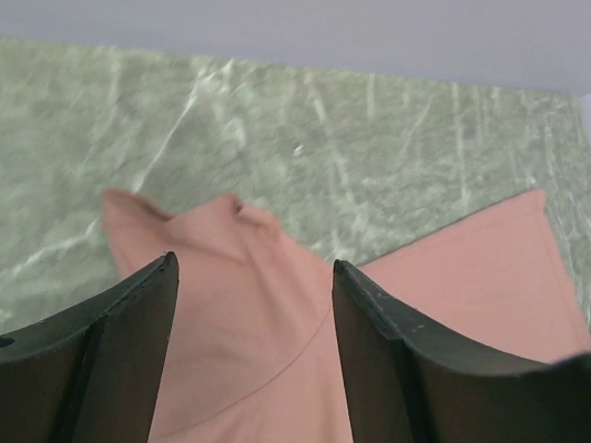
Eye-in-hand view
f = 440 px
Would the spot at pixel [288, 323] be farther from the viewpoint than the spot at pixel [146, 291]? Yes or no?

Yes.

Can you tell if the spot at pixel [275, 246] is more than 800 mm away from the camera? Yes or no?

No.

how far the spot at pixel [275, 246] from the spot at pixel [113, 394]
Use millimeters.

282 mm.

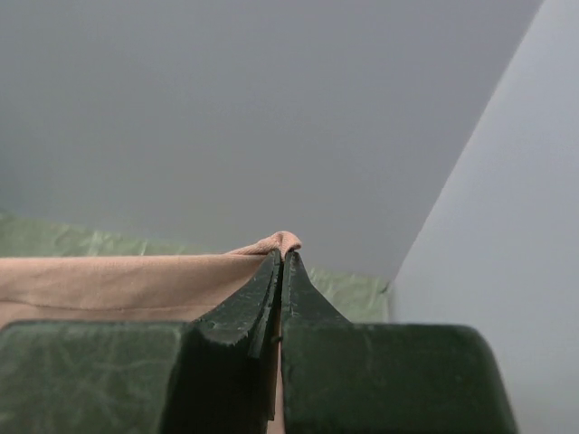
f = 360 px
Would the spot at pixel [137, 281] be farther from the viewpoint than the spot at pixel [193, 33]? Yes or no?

No.

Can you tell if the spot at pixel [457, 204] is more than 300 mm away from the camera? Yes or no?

Yes.

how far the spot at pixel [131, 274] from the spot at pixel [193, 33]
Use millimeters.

492 mm.

